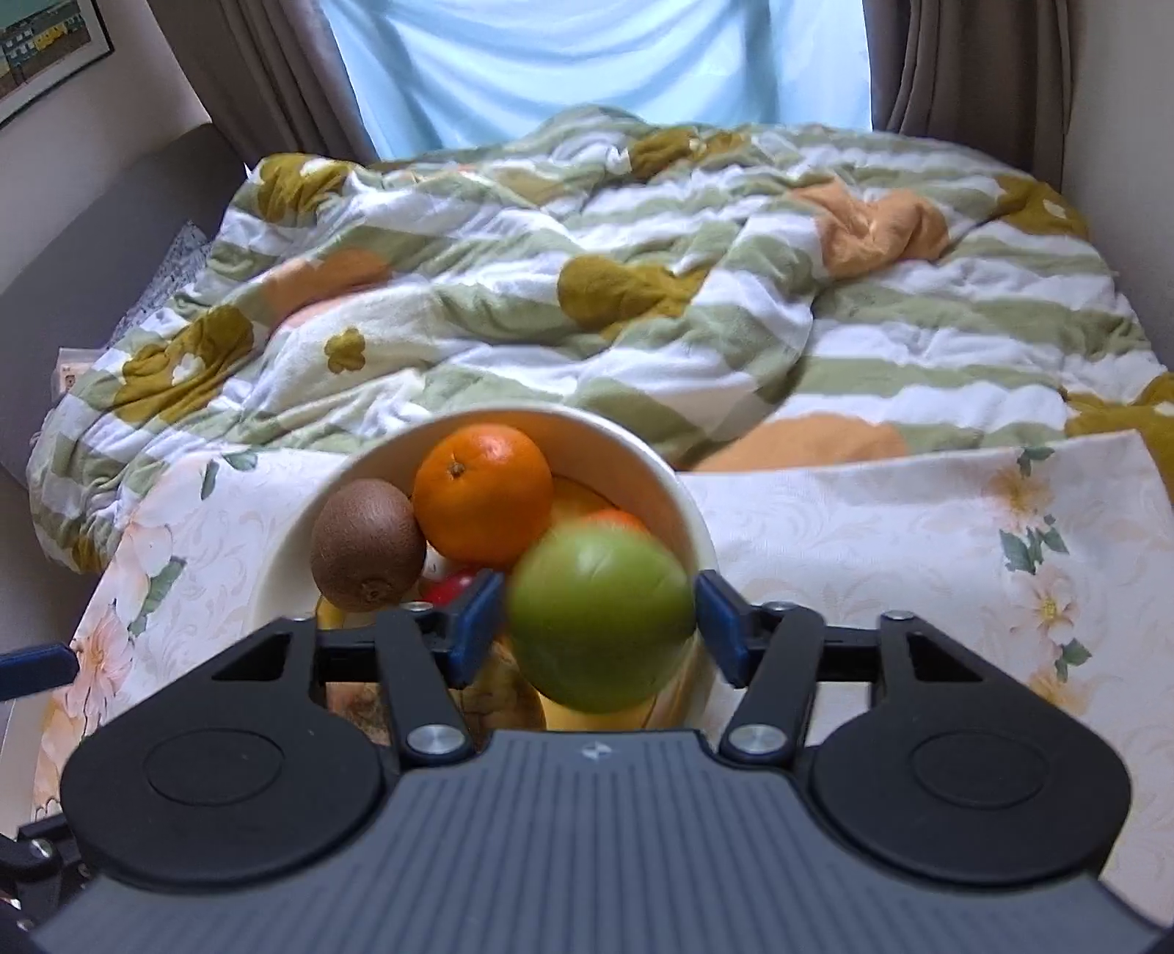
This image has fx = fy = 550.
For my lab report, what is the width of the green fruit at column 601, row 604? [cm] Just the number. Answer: 4.1
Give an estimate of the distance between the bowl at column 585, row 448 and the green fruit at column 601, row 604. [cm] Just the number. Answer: 11.8
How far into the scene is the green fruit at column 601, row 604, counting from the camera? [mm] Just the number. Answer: 110
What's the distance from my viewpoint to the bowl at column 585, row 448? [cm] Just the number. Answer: 22.3
